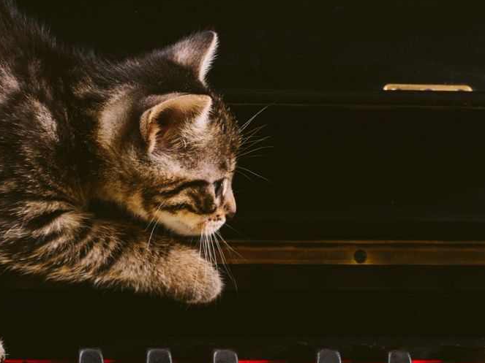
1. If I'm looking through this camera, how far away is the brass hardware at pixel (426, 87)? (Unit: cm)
36.5 centimeters
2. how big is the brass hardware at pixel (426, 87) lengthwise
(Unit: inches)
1.6 inches
